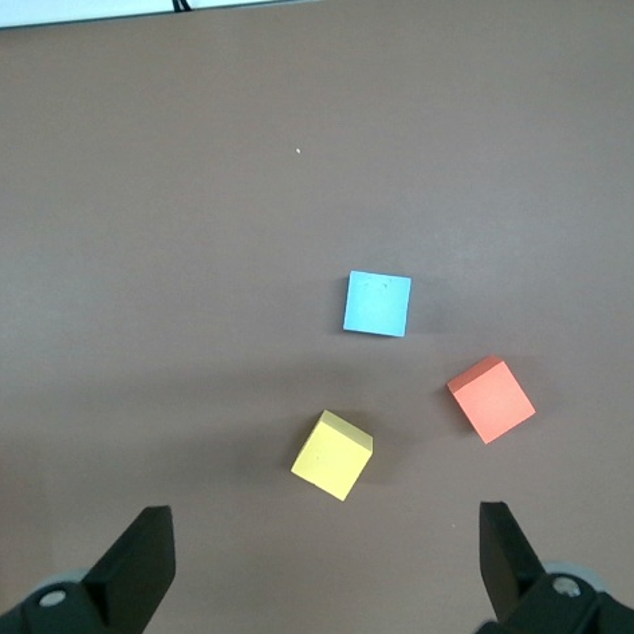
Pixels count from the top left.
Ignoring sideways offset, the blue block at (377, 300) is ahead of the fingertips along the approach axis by 36 cm.
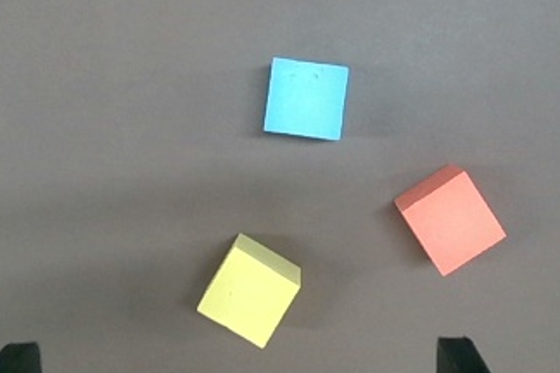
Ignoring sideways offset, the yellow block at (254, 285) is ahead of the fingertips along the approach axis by 36 cm.
